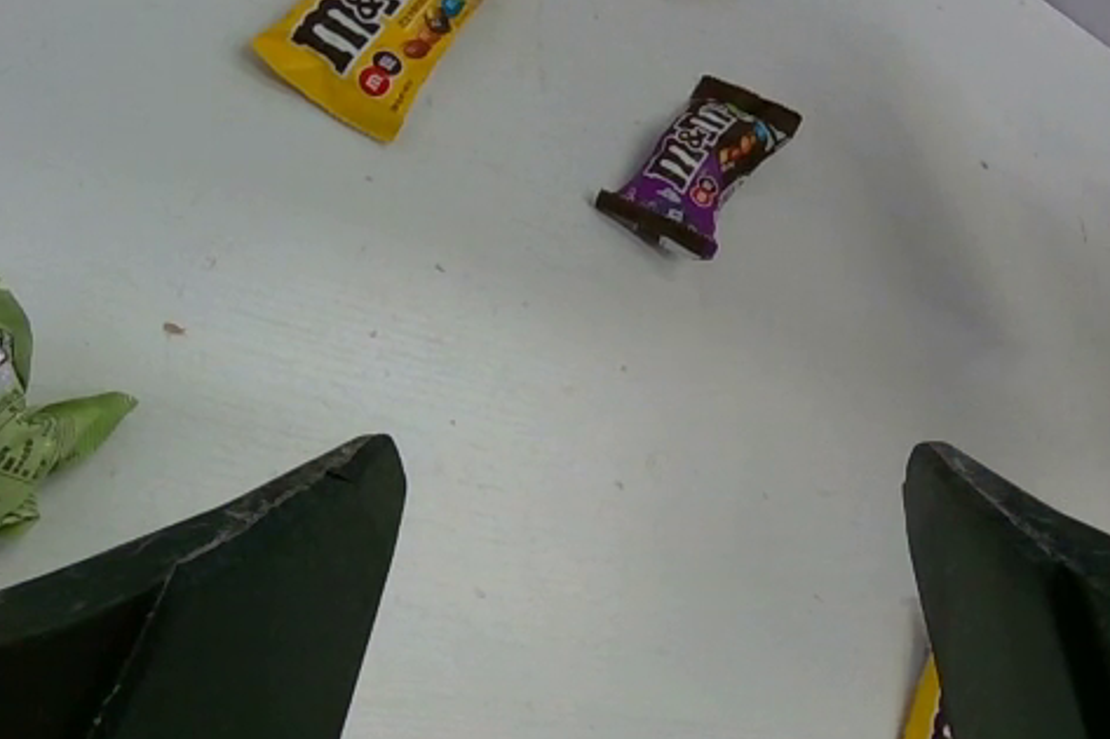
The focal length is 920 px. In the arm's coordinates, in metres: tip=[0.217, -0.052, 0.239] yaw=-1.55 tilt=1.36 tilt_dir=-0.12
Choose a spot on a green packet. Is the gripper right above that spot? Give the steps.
Green packet: at (8, 446)
Where the gripper would land: (299, 627)
Error right in the image ≈ -0.096 m
Error up in the image ≈ 0.038 m
Image right, in the arm's axes = (cos(yaw), sin(yaw)) = (cos(-1.55), sin(-1.55)) = (0.021, -1.000)
Image up, in the arm's axes = (-sin(yaw), cos(yaw)) = (1.000, 0.021)
Move = error right × image right + error up × image up = -0.096 × (0.021, -1.000) + 0.038 × (1.000, 0.021) = (0.036, 0.097) m
New position = tip + move = (0.217, -0.052) + (0.036, 0.097) = (0.253, 0.045) m
Length of the move = √(0.036² + 0.097²) = 0.103 m
Lined up (within 0.02 m)? 0.103 ≥ 0.02, so no
